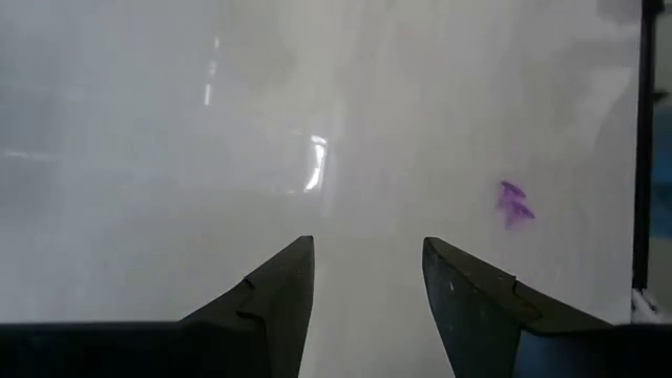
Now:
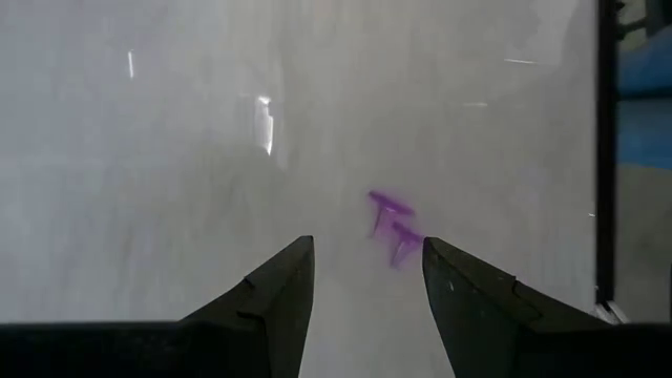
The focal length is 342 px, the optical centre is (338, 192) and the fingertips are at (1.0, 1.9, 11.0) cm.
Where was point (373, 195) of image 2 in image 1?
[503, 182]
